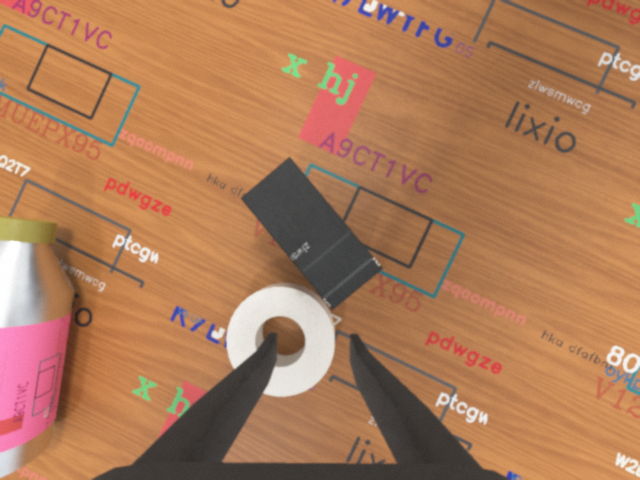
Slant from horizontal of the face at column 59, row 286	82 degrees
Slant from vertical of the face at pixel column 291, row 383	90 degrees
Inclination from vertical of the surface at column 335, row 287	90 degrees
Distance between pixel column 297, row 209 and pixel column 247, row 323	0.10 meters
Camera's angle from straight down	3 degrees
